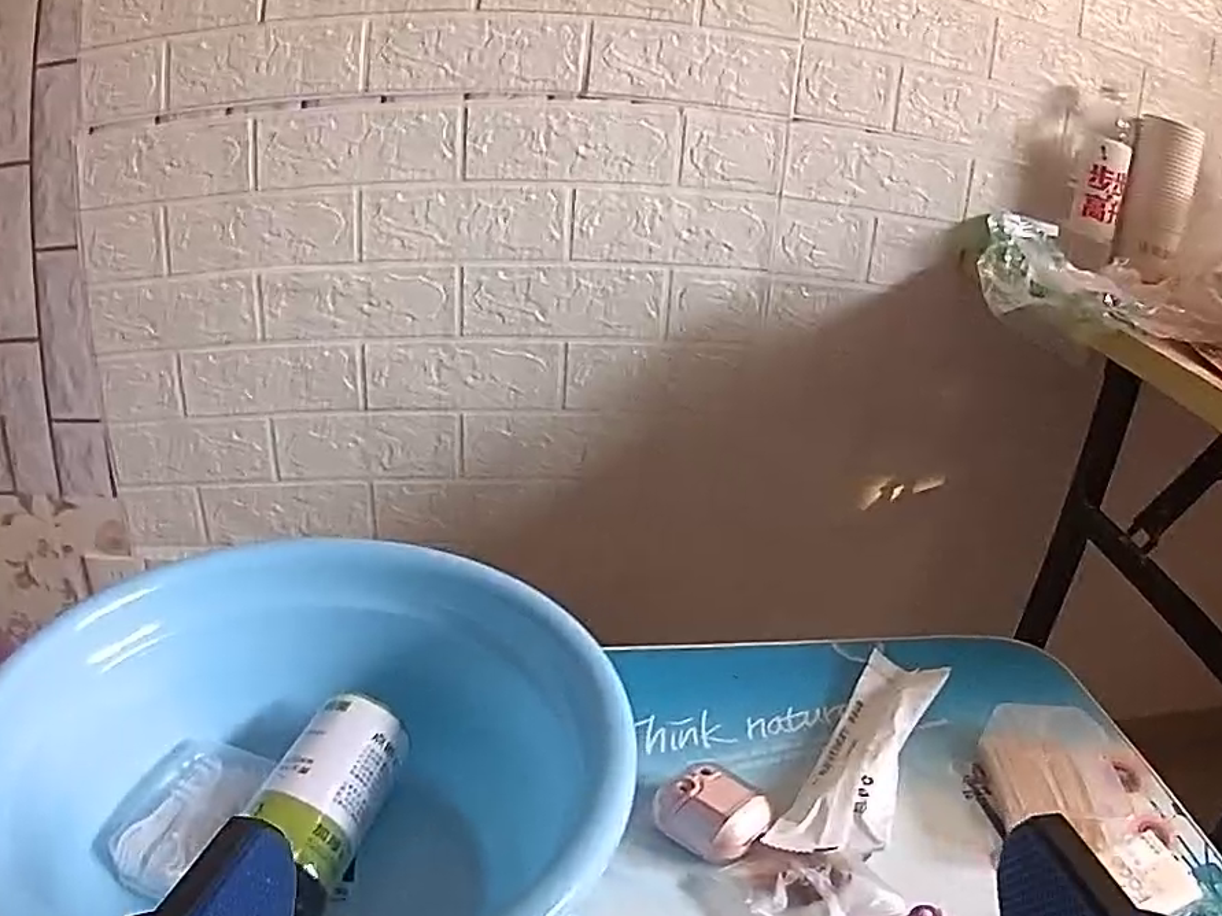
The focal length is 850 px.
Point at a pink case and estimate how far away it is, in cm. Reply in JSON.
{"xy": [711, 808], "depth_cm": 34.5}
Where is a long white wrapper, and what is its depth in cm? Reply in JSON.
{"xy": [855, 760], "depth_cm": 37.8}
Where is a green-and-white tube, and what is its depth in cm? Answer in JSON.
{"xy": [339, 778], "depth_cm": 31.0}
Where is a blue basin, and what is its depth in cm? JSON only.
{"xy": [4, 745], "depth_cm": 24.7}
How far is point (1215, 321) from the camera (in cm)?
53.3
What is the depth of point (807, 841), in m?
0.345
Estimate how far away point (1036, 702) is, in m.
0.471
